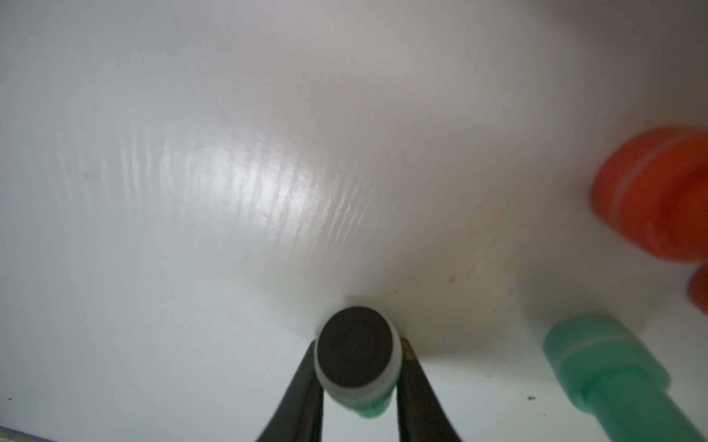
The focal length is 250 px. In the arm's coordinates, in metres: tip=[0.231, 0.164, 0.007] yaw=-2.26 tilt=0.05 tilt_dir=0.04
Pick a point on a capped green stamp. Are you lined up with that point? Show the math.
Capped green stamp: at (609, 367)
Going straight down, the gripper lands at: (361, 350)
Offset right in the picture ≈ 0.072 m
Offset up in the picture ≈ 0.019 m (as if seen from straight overhead; perspective puts the point's pixel below the landing spot)
Picture right, in the arm's axes = (cos(yaw), sin(yaw)) = (cos(-2.26), sin(-2.26)) = (-0.636, -0.772)
Picture up, in the arm's axes = (-sin(yaw), cos(yaw)) = (0.772, -0.636)
Move = offset right × picture right + offset up × picture up = 0.072 × (-0.636, -0.772) + 0.019 × (0.772, -0.636) = (-0.031, -0.068) m
New position = tip + move = (0.231, 0.164) + (-0.031, -0.068) = (0.200, 0.096) m
Distance to move = √((-0.031)² + (-0.068)²) = 0.075 m
Lined up (within 0.02 m)? 0.075 ≥ 0.02, so no
